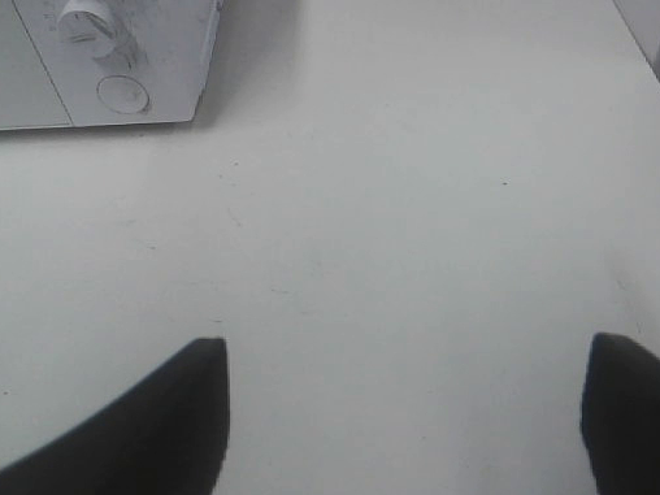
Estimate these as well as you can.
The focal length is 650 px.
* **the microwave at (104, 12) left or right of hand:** left
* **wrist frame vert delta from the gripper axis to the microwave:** 42 millimetres up
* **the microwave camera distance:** 431 millimetres
